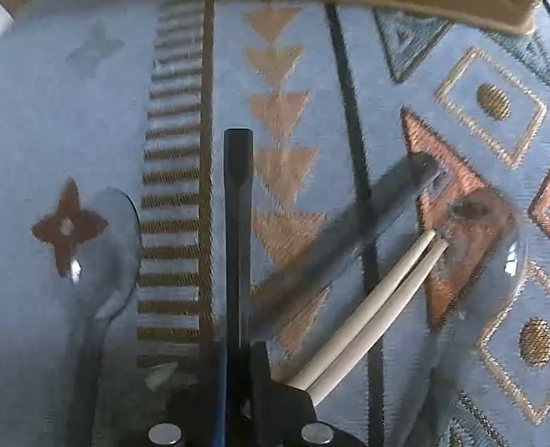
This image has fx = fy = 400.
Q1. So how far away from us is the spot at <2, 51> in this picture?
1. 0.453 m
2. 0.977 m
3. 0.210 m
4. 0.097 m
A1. 3.

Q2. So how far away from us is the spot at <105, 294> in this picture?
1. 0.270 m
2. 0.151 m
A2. 2.

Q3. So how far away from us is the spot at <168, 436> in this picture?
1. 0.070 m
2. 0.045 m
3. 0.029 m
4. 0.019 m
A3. 1.

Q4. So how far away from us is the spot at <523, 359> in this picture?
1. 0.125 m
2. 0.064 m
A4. 1.

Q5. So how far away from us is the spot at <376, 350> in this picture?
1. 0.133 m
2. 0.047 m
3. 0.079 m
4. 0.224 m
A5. 1.

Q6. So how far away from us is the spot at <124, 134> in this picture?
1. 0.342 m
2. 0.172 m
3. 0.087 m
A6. 2.

